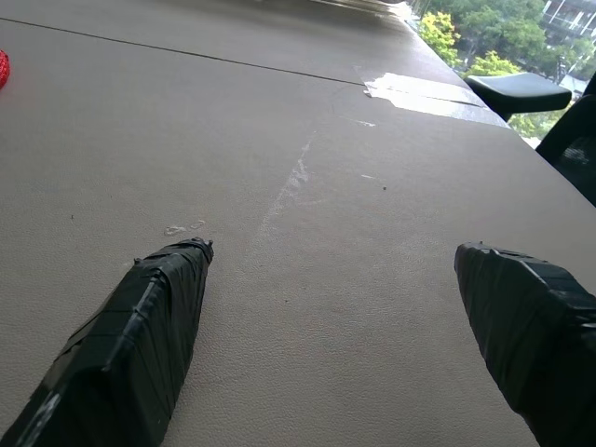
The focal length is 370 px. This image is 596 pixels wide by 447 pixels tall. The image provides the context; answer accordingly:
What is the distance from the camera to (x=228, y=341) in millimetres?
108

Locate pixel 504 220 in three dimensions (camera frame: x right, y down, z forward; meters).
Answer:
(0.115, -0.001, 0.197)

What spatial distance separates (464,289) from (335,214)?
0.078 meters

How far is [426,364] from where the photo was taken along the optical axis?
11.7 centimetres

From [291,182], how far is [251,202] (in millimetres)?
27

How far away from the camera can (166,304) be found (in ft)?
0.230

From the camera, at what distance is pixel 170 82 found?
0.738 feet

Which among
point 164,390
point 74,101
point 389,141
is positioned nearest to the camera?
point 164,390

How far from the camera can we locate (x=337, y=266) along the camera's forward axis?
0.141m

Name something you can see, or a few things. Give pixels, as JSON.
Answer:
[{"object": "dark chair", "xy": [519, 91]}]

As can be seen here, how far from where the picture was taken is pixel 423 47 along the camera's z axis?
491 mm

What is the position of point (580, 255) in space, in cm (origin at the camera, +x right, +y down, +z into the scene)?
(15.0, 1.7, 18.8)

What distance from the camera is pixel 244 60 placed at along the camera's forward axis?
28.2 cm

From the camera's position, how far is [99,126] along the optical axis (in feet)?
0.567

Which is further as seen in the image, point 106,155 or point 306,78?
point 306,78

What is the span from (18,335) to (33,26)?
235 mm

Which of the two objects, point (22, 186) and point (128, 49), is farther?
point (128, 49)

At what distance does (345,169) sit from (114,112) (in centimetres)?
12.3
